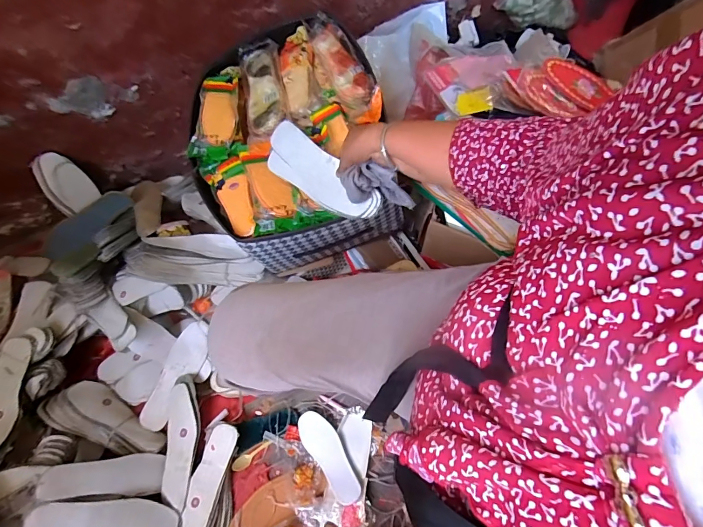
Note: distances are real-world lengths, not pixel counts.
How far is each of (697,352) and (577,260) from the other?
0.070 m

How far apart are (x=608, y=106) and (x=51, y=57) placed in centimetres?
93.1

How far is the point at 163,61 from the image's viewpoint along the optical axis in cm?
82.9

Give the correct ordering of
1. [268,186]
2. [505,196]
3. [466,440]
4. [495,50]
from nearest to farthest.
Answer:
[466,440] → [505,196] → [268,186] → [495,50]

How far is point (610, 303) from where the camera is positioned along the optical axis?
0.578 ft

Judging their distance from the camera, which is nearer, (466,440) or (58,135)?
(466,440)

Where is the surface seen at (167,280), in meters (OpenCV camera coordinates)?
(-0.355, 0.033, 0.721)

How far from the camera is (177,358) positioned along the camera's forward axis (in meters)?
0.775

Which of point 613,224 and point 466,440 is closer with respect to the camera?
point 613,224

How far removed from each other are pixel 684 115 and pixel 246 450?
79.8cm

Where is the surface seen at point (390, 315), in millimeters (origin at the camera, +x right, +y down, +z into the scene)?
(41, 55, 393)

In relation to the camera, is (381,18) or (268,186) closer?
(268,186)

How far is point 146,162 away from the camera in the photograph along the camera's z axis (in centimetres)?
99.4

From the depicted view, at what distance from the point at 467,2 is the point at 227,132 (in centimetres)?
87.1

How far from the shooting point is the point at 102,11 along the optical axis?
700 mm

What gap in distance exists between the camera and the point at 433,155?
0.450 meters

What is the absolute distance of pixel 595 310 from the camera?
182 mm

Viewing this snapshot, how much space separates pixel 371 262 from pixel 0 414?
0.751 meters

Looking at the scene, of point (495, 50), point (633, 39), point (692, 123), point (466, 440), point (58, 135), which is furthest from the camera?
point (495, 50)

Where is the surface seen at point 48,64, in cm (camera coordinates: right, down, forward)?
(-58.8, -38.6, 72.3)

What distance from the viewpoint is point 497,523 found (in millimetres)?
219

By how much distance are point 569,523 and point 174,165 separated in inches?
43.85

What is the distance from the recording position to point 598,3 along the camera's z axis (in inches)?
46.99
